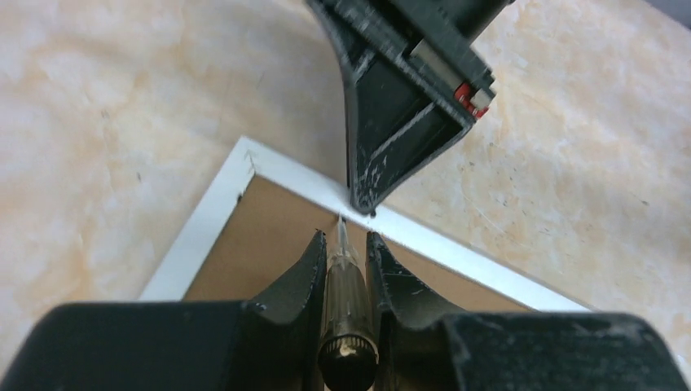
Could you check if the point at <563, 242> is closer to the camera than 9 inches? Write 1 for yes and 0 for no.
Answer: 0
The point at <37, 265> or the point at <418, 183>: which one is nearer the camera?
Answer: point at <37, 265>
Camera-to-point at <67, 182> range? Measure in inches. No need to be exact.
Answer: 8
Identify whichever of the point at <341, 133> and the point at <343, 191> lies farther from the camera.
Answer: point at <341, 133>
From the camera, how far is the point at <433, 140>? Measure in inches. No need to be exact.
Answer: 8
